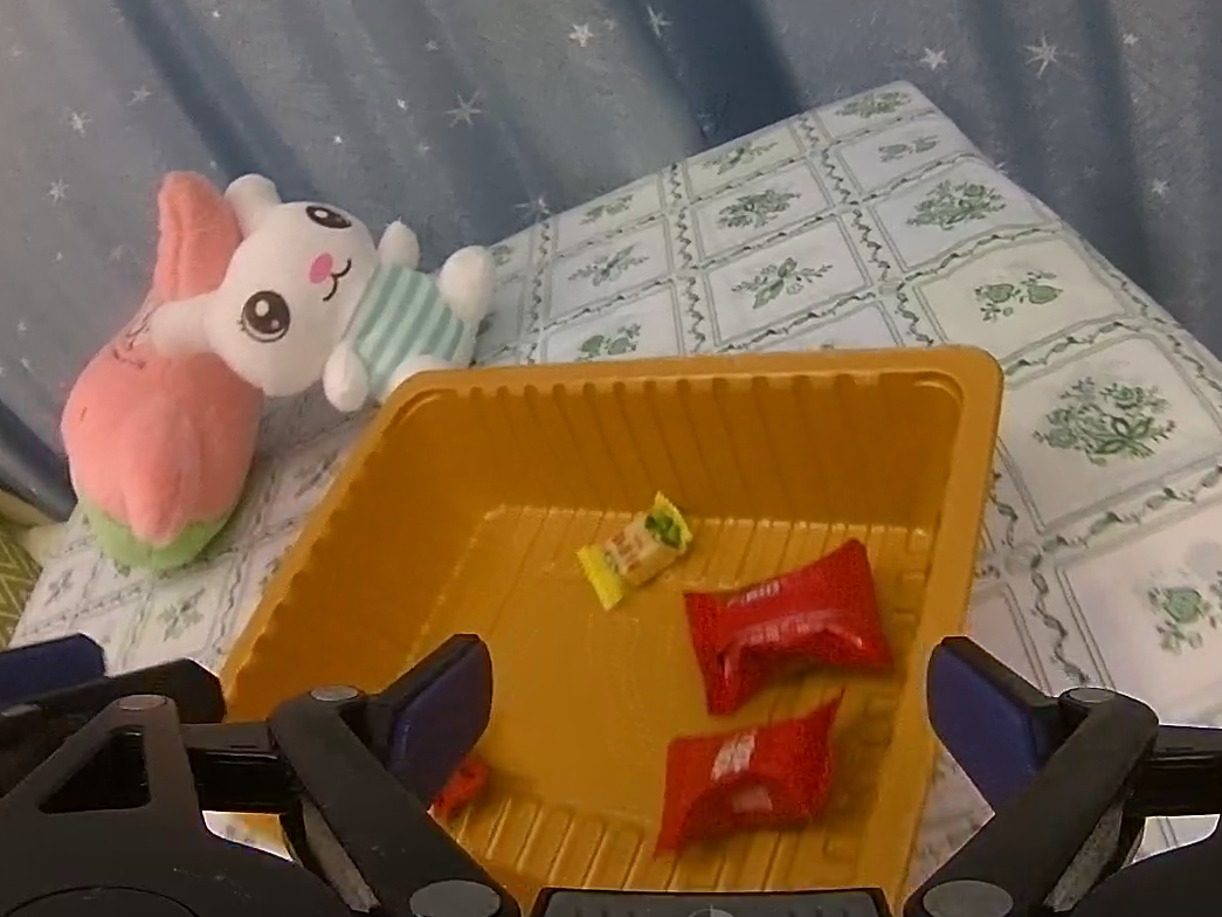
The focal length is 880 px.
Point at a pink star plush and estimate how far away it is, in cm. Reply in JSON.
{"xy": [158, 428], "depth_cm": 42.5}
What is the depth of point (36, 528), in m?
1.11
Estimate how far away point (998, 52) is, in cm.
61.4
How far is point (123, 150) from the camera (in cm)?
72.2
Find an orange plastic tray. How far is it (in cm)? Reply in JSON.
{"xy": [712, 393], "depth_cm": 31.6}
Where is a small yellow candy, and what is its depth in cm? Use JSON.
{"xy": [633, 549], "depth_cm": 34.2}
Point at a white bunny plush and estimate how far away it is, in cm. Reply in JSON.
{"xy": [325, 310], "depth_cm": 45.3}
